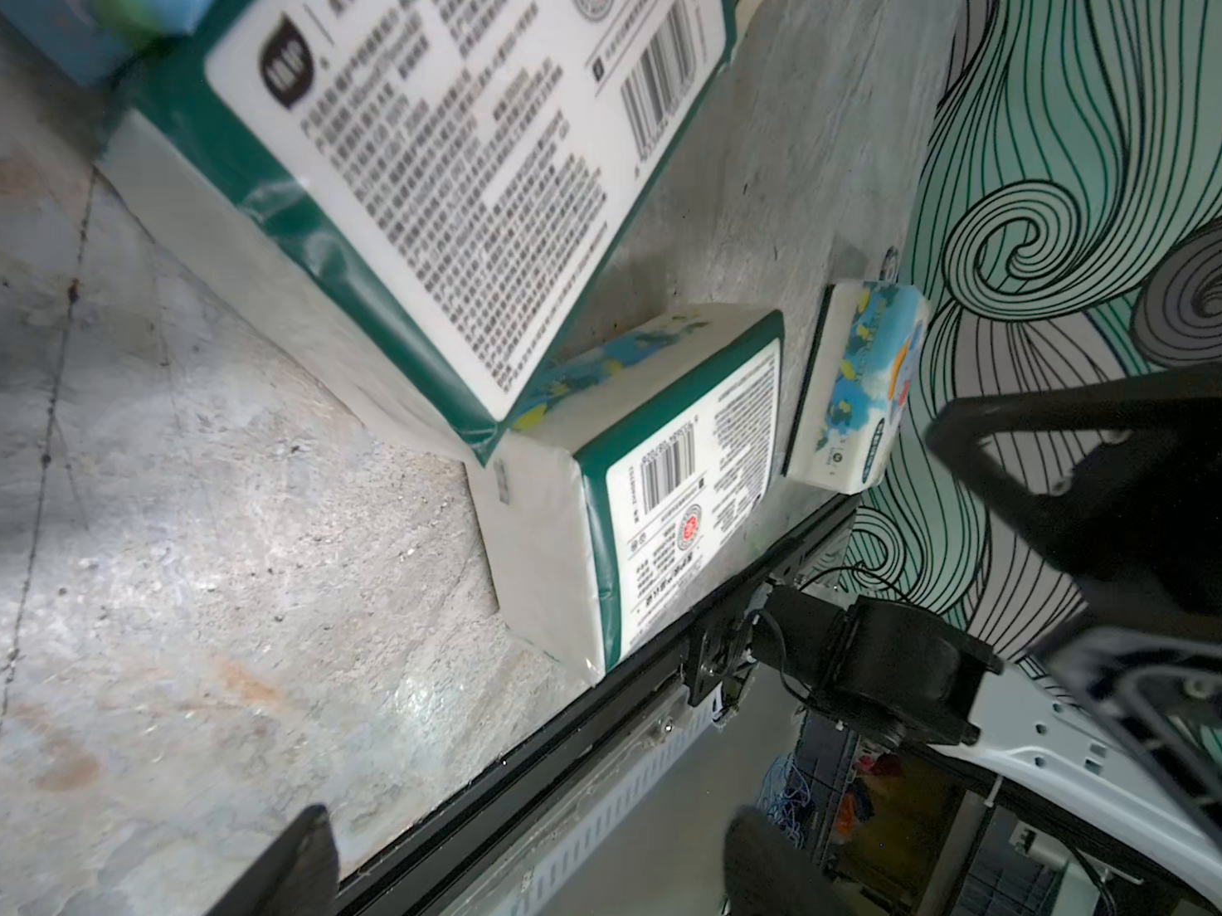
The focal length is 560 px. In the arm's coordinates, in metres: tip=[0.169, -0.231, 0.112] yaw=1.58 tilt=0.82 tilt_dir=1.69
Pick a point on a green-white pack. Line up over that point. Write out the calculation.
Green-white pack: pixel (388, 163)
Going straight down, the gripper lands at: (268, 595)
Offset right in the picture ~ 0.012 m
Offset up in the picture ~ 0.098 m
Picture right, in the arm's axes = (cos(yaw), sin(yaw)) = (cos(1.58), sin(1.58)) = (-0.009, 1.000)
Picture up, in the arm's axes = (-sin(yaw), cos(yaw)) = (-1.000, -0.009)
Move = offset right * picture right + offset up * picture up = 0.012 * (-0.009, 1.000) + 0.098 * (-1.000, -0.009) = (-0.098, 0.011) m
Goal = tip + move = (0.169, -0.231) + (-0.098, 0.011) = (0.071, -0.220) m
Length of the move = sqrt((-0.098)**2 + 0.011**2) = 0.099 m
Lined up to begin with (within 0.02 m)? 0.099 >= 0.02, so no
